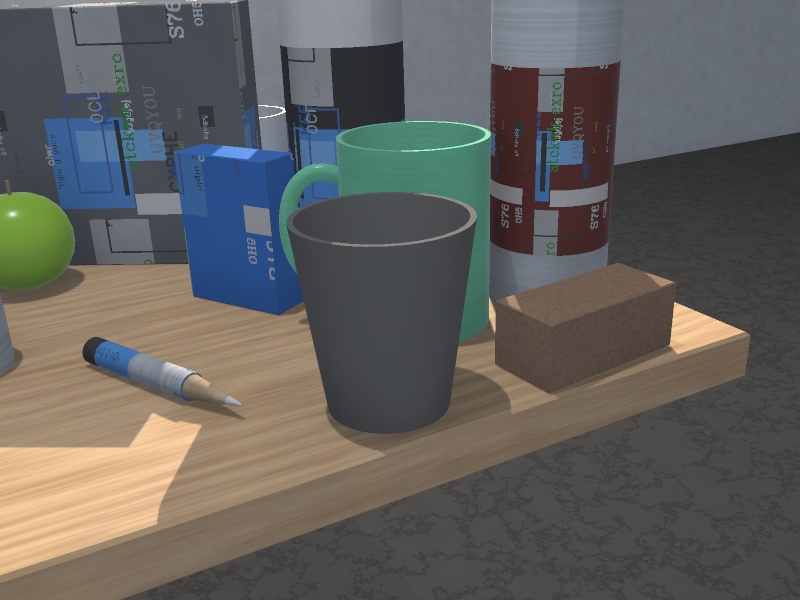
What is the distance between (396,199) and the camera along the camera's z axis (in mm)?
427

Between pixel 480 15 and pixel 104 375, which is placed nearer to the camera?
pixel 104 375

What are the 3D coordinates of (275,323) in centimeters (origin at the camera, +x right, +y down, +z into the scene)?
(-7.8, 1.5, 52.3)

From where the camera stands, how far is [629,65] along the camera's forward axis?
4.324 meters

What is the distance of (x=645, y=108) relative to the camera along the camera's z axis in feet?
14.671

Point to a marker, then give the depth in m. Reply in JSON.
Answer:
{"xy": [153, 372], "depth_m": 0.437}

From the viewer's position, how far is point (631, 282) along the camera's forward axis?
464 millimetres

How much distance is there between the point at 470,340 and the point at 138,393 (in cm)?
18.8

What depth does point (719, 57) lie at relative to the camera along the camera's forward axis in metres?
4.616

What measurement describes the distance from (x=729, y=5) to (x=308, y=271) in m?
4.808

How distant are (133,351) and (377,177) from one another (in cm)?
16.3

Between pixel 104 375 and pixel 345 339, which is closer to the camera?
pixel 345 339

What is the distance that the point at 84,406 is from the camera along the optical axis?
1.414 ft

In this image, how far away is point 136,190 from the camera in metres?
0.612

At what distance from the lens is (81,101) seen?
0.589 m

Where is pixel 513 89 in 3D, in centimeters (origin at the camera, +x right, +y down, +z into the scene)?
(6.5, -12.1, 47.9)

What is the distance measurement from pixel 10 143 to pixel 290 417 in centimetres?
34.1

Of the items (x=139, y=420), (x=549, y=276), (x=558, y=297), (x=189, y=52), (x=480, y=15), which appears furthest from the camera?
(x=480, y=15)
